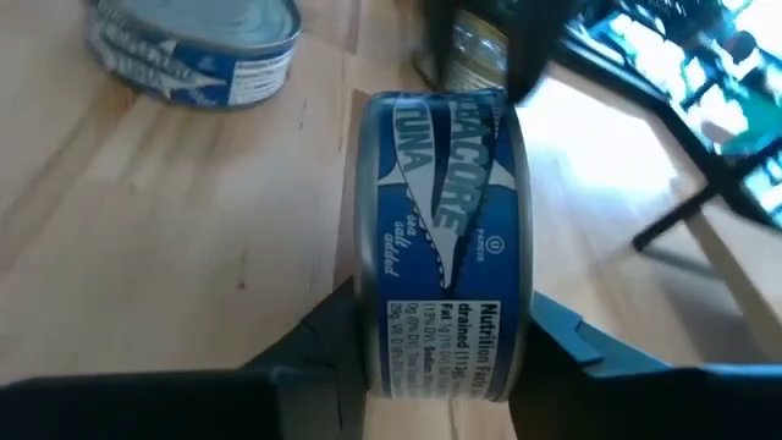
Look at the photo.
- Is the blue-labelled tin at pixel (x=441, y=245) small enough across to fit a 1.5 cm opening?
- no
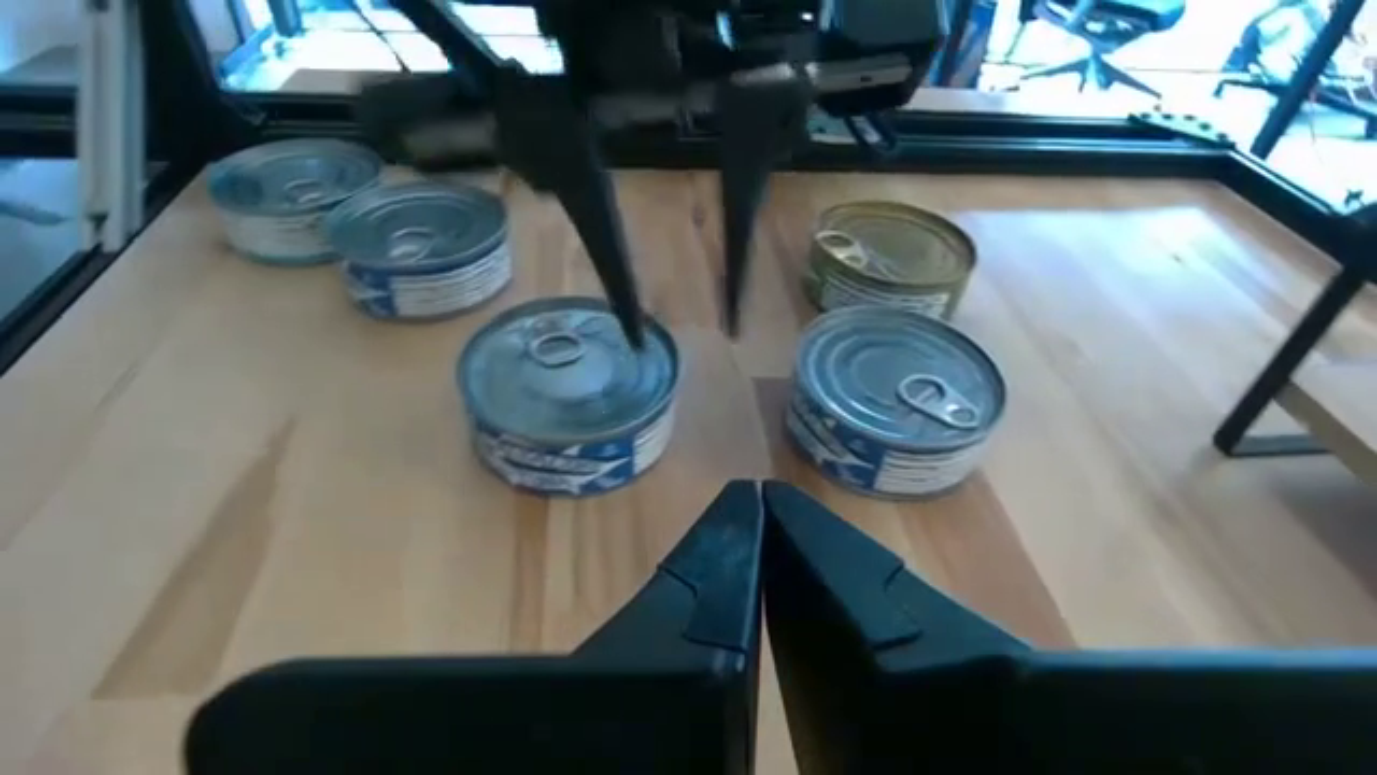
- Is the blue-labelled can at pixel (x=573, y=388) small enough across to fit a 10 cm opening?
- yes
